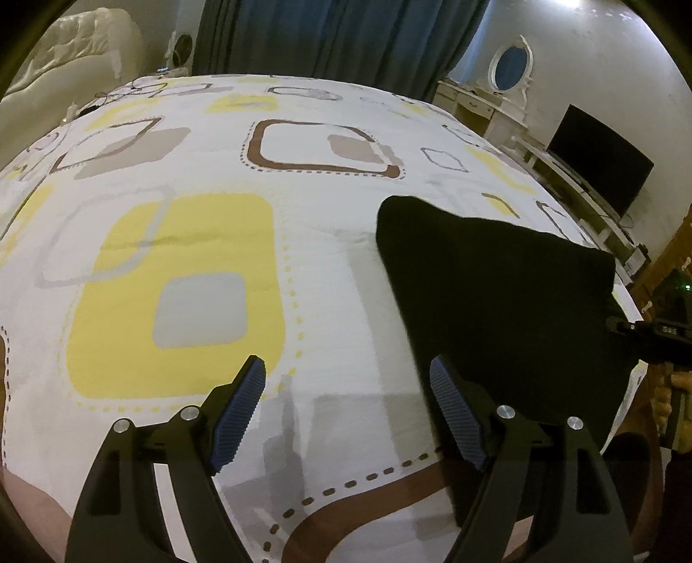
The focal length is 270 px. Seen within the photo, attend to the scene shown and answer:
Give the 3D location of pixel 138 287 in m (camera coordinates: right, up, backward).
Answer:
(-0.158, 0.001, -0.152)

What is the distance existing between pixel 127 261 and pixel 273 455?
18.7 cm

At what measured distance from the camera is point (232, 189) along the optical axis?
0.25m

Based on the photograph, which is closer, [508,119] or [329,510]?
[329,510]

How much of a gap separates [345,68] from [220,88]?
224.9 centimetres

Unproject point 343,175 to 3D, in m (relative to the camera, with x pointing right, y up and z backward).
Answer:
(-0.007, 0.150, -0.328)

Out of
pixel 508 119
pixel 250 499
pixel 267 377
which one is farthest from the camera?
pixel 508 119

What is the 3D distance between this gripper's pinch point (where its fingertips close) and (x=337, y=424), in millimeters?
43

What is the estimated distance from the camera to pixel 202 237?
0.20m

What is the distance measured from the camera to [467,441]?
0.234 ft

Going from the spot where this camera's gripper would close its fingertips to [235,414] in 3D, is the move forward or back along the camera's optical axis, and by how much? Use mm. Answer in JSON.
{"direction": "back", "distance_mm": 52}

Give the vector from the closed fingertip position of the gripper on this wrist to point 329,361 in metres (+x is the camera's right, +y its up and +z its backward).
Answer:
(-0.012, -0.011, -0.030)

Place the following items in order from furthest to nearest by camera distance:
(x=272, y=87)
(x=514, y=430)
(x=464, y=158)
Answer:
1. (x=272, y=87)
2. (x=464, y=158)
3. (x=514, y=430)

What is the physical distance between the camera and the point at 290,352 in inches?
6.22

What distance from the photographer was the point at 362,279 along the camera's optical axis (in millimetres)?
214

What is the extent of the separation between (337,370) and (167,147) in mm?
412

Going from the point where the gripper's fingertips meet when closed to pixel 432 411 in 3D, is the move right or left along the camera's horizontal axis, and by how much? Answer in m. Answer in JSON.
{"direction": "right", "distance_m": 0.055}

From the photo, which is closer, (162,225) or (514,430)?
(514,430)

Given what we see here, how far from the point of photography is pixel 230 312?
164 mm

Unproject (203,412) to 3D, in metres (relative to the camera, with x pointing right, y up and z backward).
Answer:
(-0.047, -0.041, -0.070)

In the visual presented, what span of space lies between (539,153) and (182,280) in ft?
7.54

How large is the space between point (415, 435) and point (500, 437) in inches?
3.54

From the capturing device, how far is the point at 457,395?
3.37 inches

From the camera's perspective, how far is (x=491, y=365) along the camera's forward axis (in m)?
0.15

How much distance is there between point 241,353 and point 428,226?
17.4cm

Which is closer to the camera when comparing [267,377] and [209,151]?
[267,377]

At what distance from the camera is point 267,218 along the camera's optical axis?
23.5 cm
